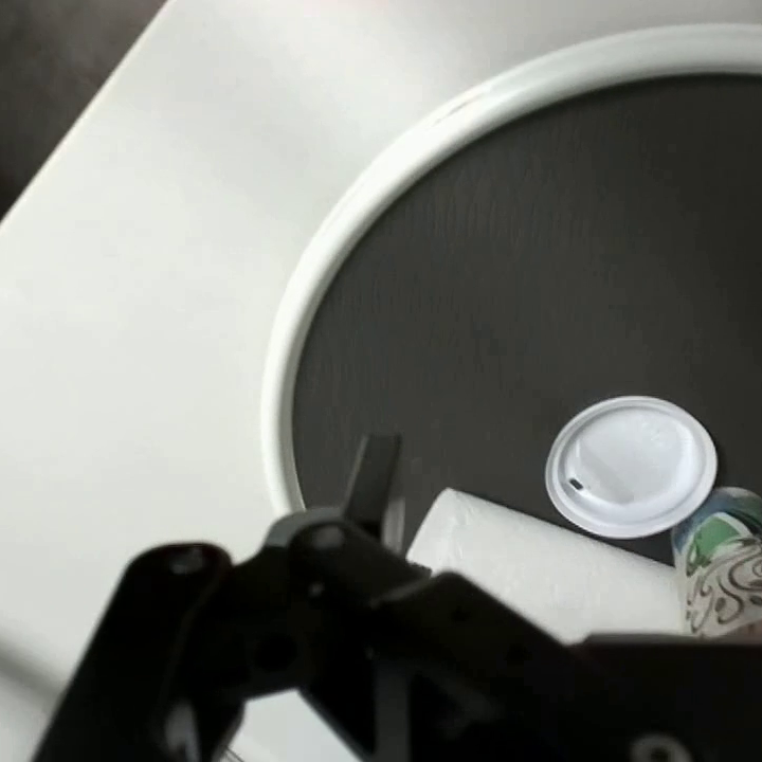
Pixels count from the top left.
Query: I'm curious how wide the lid at (632, 461) is. (in inches)
Result: 3.7
Query: I'm trying to figure out if the lid at (632, 461) or the cup at (755, 594) is closer to the camera. Which?
Result: cup
